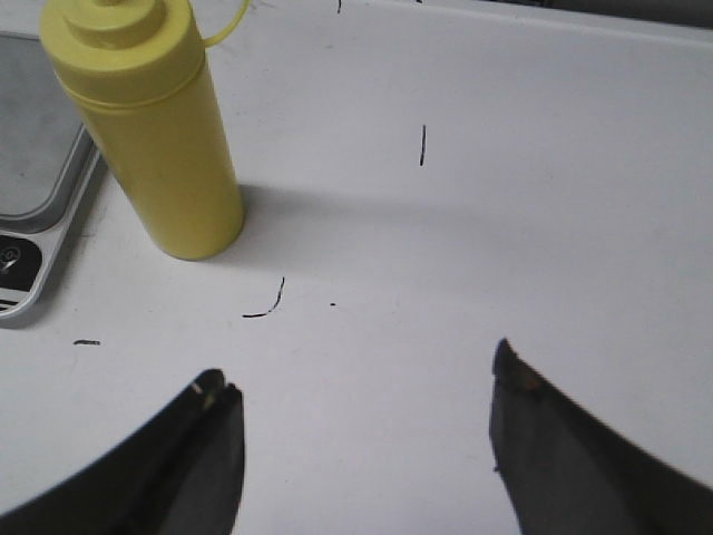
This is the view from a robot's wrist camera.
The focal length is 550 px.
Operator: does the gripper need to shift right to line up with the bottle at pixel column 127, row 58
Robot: Nope
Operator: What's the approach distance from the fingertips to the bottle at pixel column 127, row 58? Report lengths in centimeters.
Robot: 13.3 cm
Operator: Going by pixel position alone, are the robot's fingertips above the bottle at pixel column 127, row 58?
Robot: Nope
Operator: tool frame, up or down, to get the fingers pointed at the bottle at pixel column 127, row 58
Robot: Up
